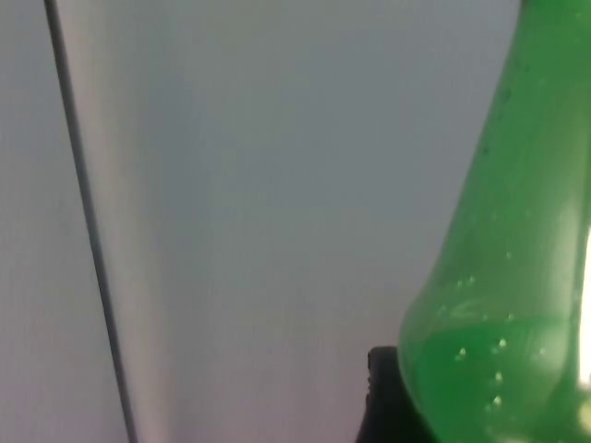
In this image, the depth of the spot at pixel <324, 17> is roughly 21.0cm.
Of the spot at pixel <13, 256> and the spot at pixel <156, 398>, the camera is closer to the spot at pixel <13, 256>.
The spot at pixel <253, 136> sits 20.4cm from the camera.
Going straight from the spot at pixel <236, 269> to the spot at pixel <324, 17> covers 9.9cm.
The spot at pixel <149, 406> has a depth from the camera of 20.4cm.
